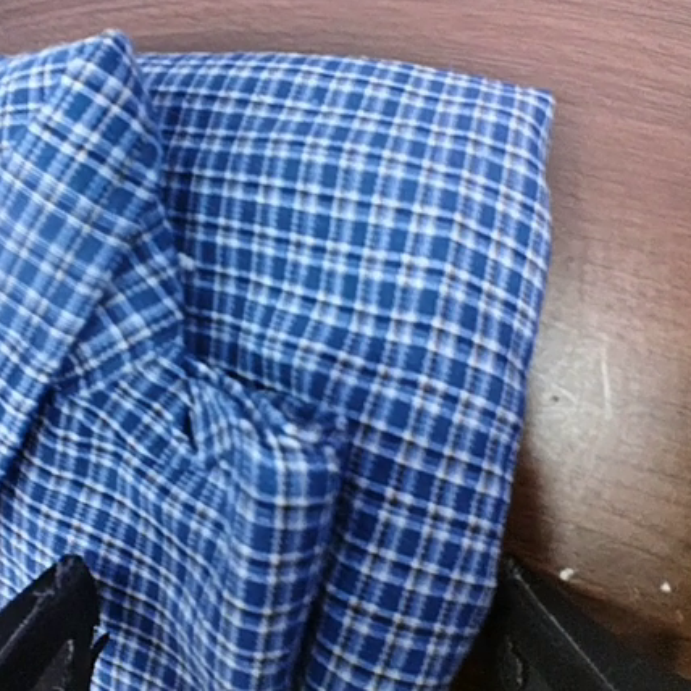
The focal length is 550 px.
In this view, is the blue fine-check shirt located at 204,347 located to the right of the fingertips?
Answer: no
Quick question: up or down in the image to get the gripper away from the blue fine-check shirt located at 204,347?
Answer: down
